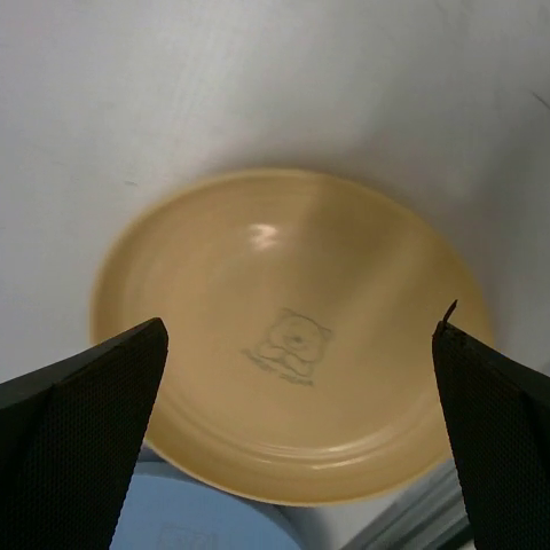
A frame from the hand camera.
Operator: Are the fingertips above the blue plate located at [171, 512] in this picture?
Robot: Yes.
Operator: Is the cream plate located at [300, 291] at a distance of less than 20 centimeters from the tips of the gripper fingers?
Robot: yes
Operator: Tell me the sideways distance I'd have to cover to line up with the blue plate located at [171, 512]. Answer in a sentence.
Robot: The lateral offset of the blue plate located at [171, 512] from the gripper fingertips is 98 millimeters left.
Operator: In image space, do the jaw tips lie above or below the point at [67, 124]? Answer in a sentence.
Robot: In the image, the jaw tips are below the point at [67, 124].
